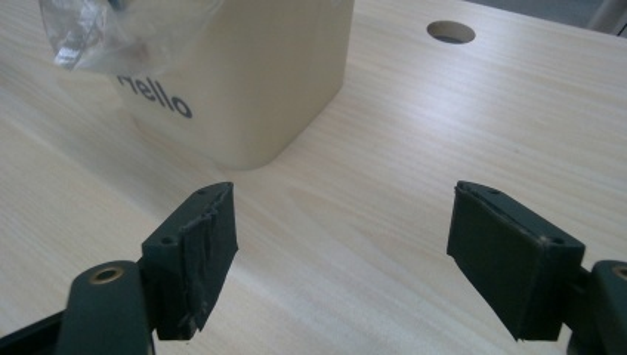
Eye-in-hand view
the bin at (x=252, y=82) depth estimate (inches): 7
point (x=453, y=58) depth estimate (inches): 12
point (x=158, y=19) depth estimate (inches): 5
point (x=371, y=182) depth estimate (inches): 8
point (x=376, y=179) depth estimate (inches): 8
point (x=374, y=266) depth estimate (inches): 7
